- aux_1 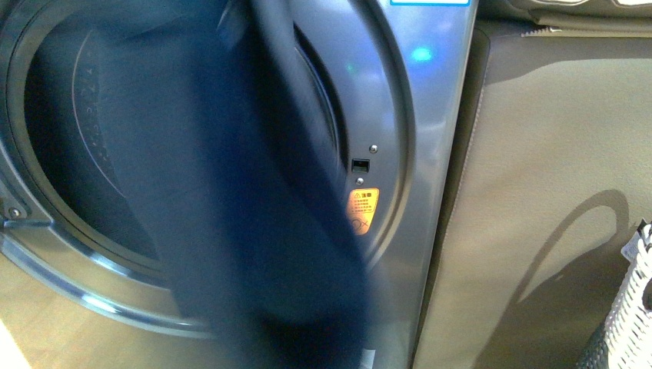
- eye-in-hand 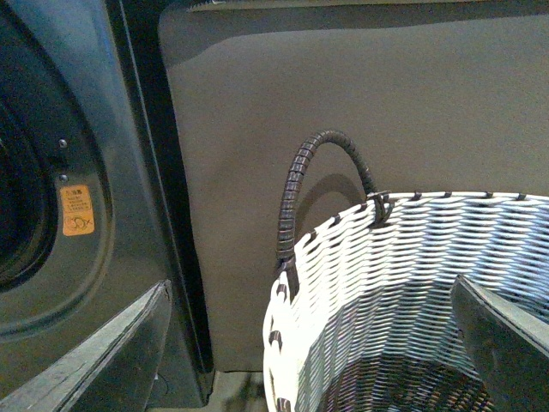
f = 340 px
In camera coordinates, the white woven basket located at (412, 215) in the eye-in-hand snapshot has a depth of 13.9 inches.
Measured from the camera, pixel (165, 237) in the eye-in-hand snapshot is 15.1 inches away.
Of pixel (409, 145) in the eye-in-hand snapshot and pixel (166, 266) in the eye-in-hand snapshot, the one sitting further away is pixel (166, 266) in the eye-in-hand snapshot.
